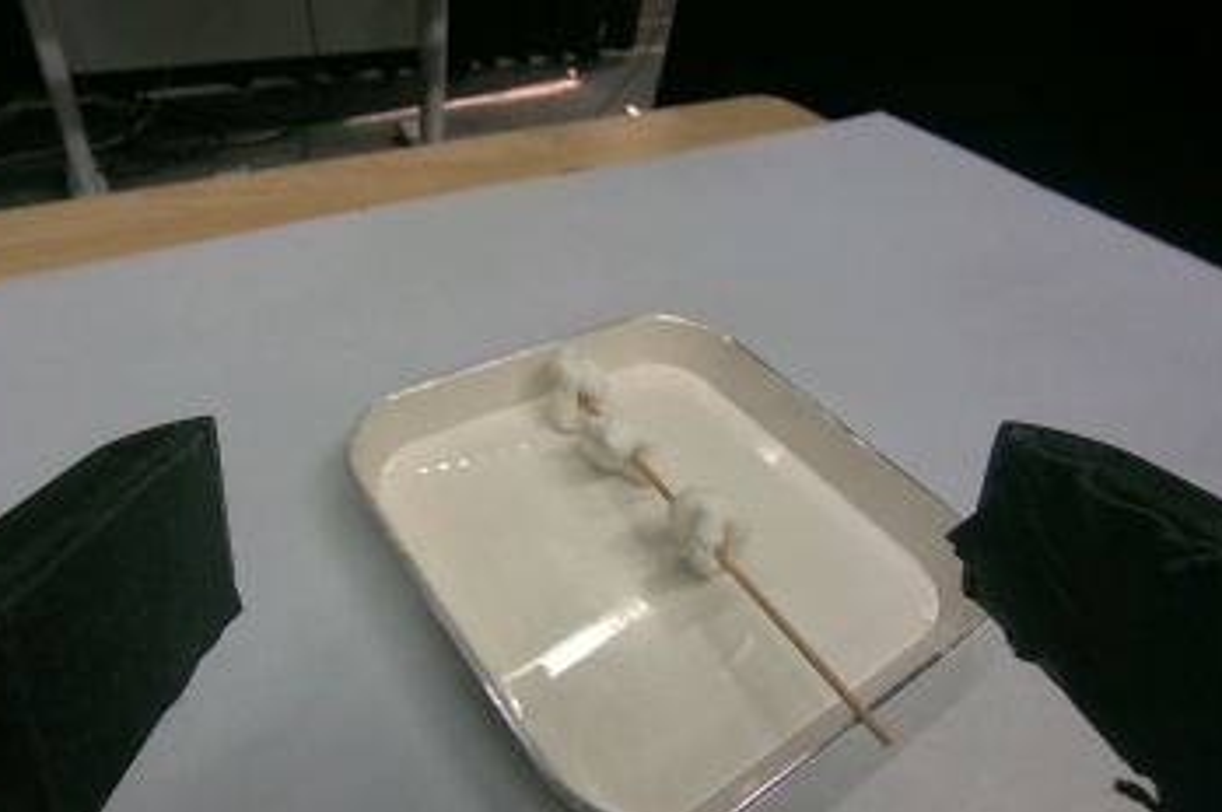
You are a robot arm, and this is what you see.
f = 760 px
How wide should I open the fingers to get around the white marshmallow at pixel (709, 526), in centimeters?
1.8 cm
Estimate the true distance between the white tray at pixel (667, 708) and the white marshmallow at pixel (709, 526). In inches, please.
2.0 in
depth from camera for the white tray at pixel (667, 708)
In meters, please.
0.190 m
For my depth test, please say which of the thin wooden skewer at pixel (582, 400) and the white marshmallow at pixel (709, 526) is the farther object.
the thin wooden skewer
